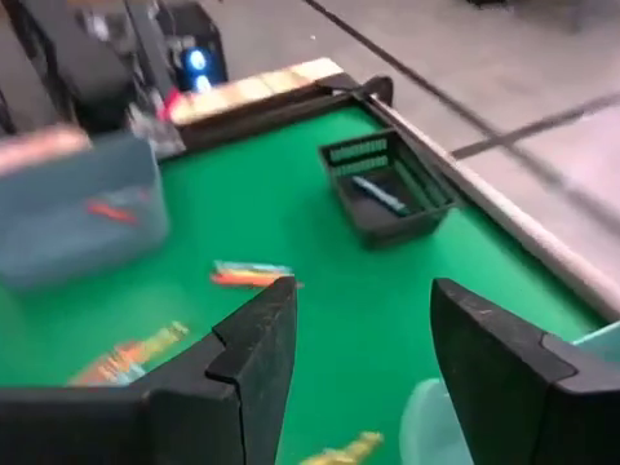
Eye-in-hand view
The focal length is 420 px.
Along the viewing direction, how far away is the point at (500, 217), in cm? 46.8 cm
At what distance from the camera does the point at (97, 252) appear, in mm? 458 mm
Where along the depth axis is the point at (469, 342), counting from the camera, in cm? 8.3 cm
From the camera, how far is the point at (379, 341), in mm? 392 mm
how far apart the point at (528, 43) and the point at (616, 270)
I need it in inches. 74.5 in
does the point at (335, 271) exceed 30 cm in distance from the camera yes
